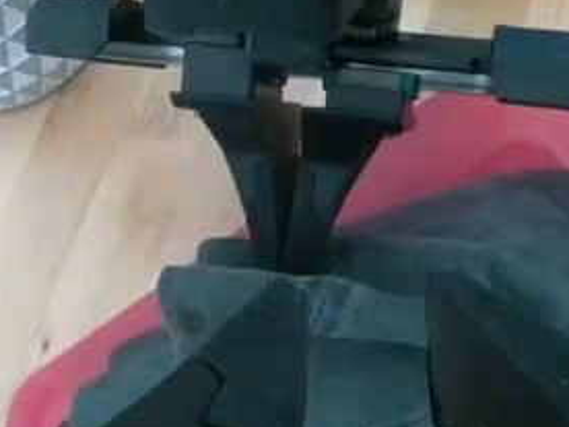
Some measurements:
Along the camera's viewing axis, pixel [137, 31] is 0.22 metres out.
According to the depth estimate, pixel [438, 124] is 0.28 metres from the camera.
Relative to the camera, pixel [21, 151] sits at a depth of 0.36 metres.
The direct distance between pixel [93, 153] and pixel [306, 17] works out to 0.22 metres.
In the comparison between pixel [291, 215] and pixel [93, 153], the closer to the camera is pixel [291, 215].
